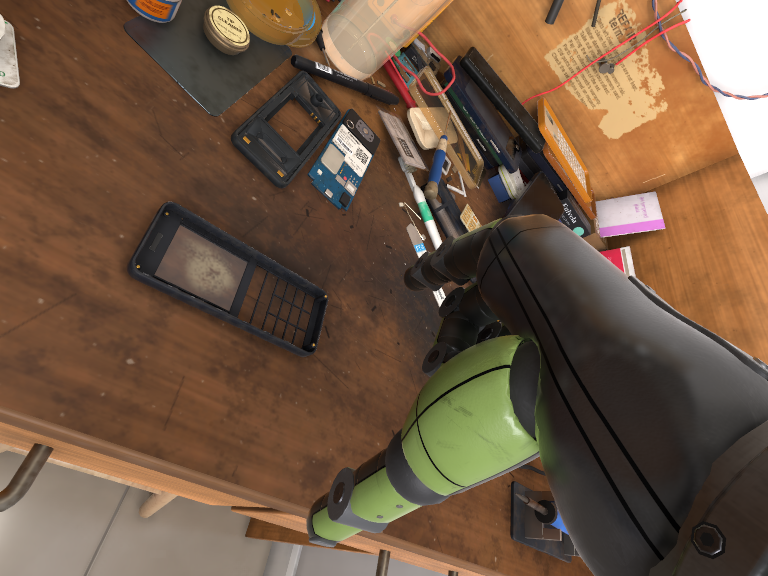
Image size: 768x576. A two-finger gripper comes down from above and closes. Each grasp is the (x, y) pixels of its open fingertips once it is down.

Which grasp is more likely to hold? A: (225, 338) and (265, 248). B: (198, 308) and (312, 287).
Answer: A

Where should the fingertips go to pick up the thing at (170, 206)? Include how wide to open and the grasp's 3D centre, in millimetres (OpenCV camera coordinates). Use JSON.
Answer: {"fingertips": [[220, 339], [257, 241]], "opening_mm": 74, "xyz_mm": [-90, -1, 271]}

